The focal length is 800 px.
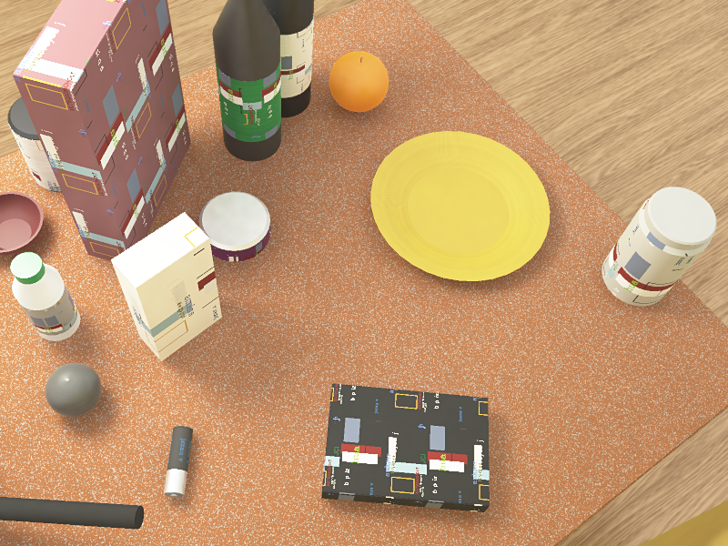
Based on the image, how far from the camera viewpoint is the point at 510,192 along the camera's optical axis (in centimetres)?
104.7

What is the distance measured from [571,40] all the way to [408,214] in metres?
1.402

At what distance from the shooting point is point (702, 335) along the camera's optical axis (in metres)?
0.974

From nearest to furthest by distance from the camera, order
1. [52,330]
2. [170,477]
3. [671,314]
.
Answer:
[170,477]
[52,330]
[671,314]

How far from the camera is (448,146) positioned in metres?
1.068

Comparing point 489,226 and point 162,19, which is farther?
point 489,226

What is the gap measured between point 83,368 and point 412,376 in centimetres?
35.9

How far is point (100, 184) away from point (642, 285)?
24.31 inches

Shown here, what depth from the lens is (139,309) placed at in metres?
0.803

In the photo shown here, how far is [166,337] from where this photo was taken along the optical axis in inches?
34.01

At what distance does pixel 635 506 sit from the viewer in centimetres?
157.0

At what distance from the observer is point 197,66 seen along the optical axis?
203.6 cm

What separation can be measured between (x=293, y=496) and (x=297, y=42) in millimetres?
533

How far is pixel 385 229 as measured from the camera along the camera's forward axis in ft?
3.242

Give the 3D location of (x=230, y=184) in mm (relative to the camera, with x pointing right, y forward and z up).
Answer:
(-171, 1026, 114)

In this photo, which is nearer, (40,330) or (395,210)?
(40,330)

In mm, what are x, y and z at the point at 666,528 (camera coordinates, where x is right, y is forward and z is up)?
(589, 1554, -497)
